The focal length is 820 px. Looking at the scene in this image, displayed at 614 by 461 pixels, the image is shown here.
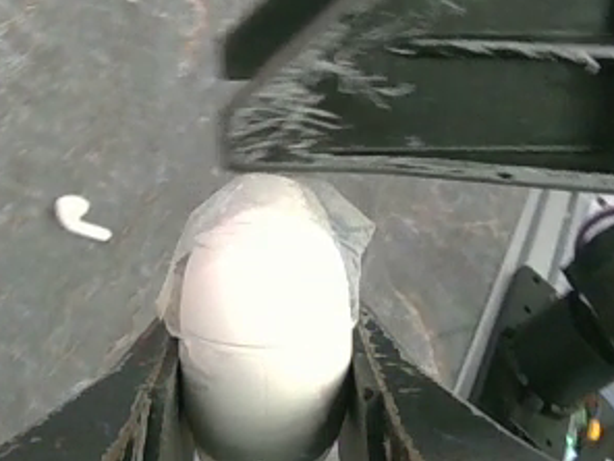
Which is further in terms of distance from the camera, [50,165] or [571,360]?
[571,360]

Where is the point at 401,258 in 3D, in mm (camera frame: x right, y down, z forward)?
(63, 19, 553)

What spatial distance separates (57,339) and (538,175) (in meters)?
0.27

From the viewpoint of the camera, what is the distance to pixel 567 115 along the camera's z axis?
5.98 inches

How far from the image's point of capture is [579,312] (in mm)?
499

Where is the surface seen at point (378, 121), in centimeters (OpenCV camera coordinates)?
(1.3, -2.0, 15.1)

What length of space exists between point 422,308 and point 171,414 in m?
0.44

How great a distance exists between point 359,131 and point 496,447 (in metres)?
0.08

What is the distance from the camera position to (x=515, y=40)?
0.15 m

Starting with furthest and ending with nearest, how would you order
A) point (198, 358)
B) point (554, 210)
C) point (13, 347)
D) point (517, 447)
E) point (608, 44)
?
point (554, 210) → point (13, 347) → point (608, 44) → point (198, 358) → point (517, 447)

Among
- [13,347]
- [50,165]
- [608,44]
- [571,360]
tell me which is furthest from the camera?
[571,360]

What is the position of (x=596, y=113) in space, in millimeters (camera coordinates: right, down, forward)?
(53, -22, 151)

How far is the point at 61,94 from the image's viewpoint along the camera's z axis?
0.46m

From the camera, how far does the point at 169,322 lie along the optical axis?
0.12m

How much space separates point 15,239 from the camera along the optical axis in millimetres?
383

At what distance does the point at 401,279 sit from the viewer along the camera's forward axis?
1.772 feet

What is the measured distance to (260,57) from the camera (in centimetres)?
23.6

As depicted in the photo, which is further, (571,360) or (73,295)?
(571,360)

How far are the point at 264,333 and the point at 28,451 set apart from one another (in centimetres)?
3.4

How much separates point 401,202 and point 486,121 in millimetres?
444

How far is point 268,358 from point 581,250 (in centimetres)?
41.1

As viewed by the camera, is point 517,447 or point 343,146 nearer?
point 517,447

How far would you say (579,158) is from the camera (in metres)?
0.15
